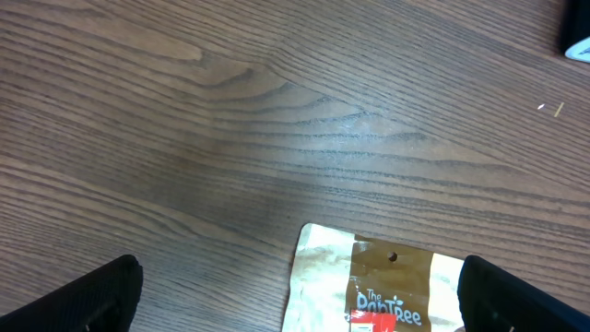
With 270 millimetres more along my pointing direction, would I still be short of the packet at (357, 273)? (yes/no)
No
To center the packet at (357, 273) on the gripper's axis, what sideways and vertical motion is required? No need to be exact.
Right 5 centimetres; down 12 centimetres
